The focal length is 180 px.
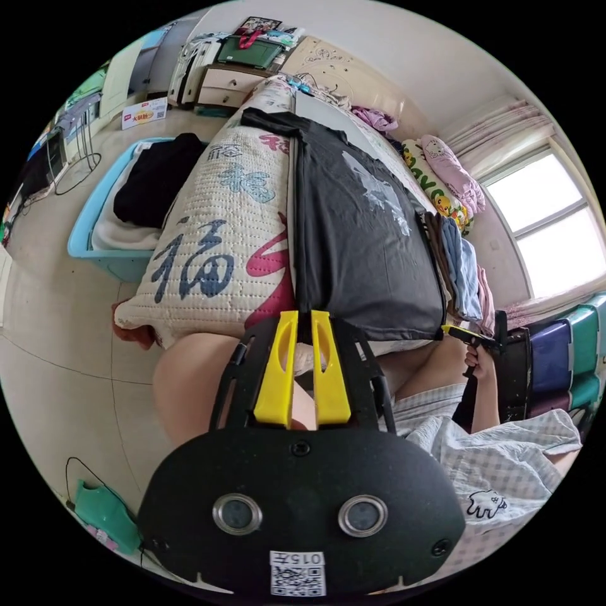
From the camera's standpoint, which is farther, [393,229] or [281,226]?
[393,229]

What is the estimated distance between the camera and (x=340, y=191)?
0.948 ft

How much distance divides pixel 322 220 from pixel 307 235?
0.05 meters

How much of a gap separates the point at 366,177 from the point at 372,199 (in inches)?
4.10

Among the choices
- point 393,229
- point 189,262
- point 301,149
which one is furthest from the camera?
point 393,229

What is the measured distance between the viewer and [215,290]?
15.3 centimetres

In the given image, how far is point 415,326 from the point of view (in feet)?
1.03

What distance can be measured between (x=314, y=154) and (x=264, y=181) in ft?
0.54

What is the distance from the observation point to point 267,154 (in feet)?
0.83

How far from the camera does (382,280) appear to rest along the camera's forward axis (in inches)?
10.70

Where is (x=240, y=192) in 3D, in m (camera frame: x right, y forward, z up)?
(-0.089, 0.197, 0.154)

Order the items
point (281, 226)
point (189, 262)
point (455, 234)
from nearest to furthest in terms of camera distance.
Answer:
point (189, 262) → point (281, 226) → point (455, 234)

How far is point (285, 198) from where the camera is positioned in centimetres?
23.5

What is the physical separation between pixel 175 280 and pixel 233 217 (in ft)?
0.32

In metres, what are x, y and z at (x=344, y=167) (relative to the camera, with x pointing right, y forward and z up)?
(0.089, 0.338, 0.335)

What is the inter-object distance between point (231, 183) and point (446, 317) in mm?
619

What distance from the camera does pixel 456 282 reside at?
1.480 ft

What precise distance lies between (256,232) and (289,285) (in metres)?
0.07

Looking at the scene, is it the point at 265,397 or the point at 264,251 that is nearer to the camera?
the point at 265,397

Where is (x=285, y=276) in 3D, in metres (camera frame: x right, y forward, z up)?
(-0.023, 0.191, 0.035)

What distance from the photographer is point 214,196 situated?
0.18m

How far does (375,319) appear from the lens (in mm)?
247

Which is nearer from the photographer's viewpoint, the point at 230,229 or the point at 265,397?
the point at 265,397
